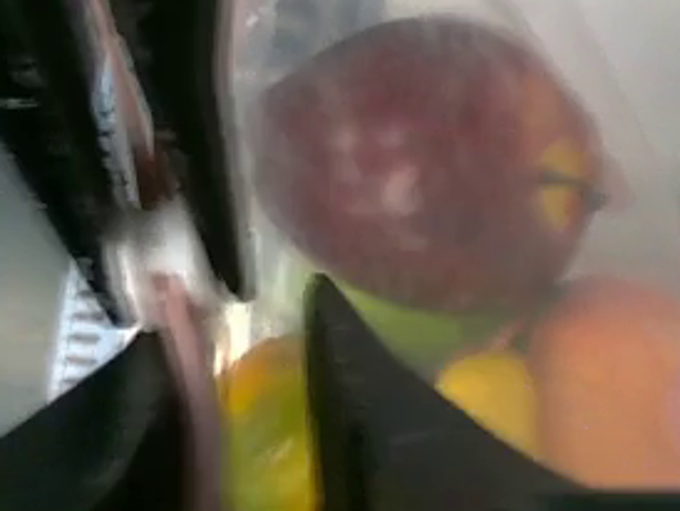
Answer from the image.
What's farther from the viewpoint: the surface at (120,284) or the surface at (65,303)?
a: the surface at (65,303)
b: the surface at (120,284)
a
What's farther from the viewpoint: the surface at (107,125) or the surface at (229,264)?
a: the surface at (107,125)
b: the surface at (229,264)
b
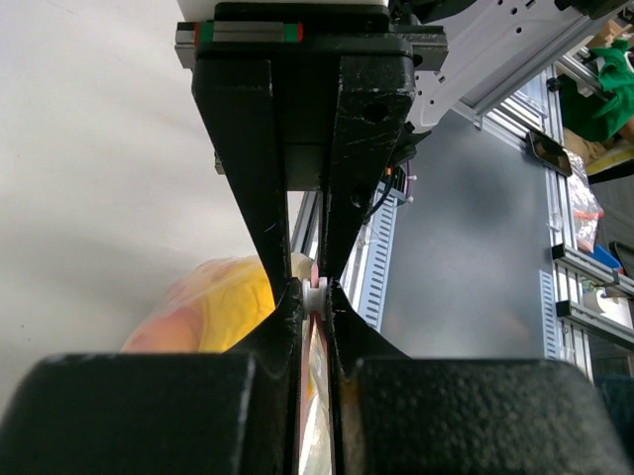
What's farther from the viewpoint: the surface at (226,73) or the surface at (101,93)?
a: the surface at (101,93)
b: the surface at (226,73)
a
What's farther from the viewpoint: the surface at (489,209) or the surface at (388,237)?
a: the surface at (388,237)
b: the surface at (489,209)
b
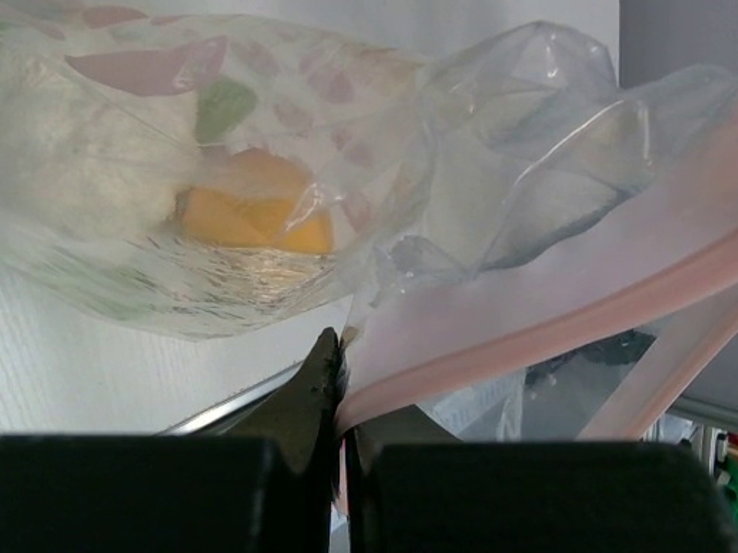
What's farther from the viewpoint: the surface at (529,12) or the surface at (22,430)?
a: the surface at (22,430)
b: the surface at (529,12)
b
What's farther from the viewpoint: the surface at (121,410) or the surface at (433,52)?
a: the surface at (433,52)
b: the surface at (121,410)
a
